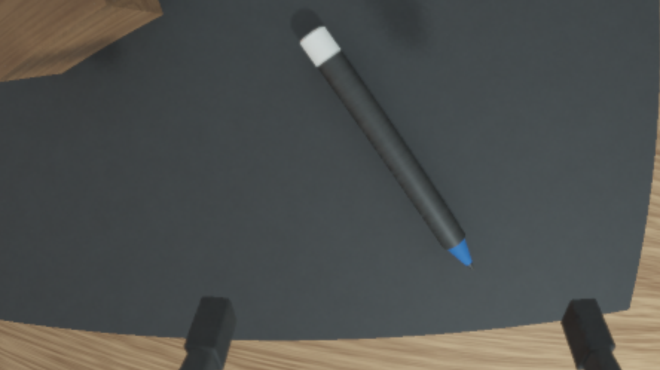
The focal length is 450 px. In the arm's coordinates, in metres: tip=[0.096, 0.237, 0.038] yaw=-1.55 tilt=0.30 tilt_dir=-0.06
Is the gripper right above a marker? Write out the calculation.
Marker: at (385, 141)
Spot straight below the gripper: (387, 208)
Offset right in the picture ≈ -0.002 m
Offset up in the picture ≈ 0.038 m
Picture right, in the arm's axes = (cos(yaw), sin(yaw)) = (cos(-1.55), sin(-1.55)) = (0.021, -1.000)
Picture up, in the arm's axes = (-sin(yaw), cos(yaw)) = (1.000, 0.021)
Move = offset right × picture right + offset up × picture up = -0.002 × (0.021, -1.000) + 0.038 × (1.000, 0.021) = (0.038, 0.003) m
New position = tip + move = (0.096, 0.237) + (0.038, 0.003) = (0.134, 0.240) m
Length of the move = √(0.038² + 0.003²) = 0.038 m
Lined up (within 0.02 m)? 0.038 ≥ 0.02, so no
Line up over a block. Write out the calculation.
Block: at (66, 2)
Spot straight below the gripper: (387, 208)
Offset right in the picture ≈ -0.138 m
Offset up in the picture ≈ 0.108 m
Picture right, in the arm's axes = (cos(yaw), sin(yaw)) = (cos(-1.55), sin(-1.55)) = (0.021, -1.000)
Picture up, in the arm's axes = (-sin(yaw), cos(yaw)) = (1.000, 0.021)
Move = offset right × picture right + offset up × picture up = -0.138 × (0.021, -1.000) + 0.108 × (1.000, 0.021) = (0.105, 0.140) m
New position = tip + move = (0.096, 0.237) + (0.105, 0.140) = (0.201, 0.377) m
Length of the move = √(0.105² + 0.140²) = 0.175 m
Already lined up (within 0.02 m)? 0.175 ≥ 0.02, so no
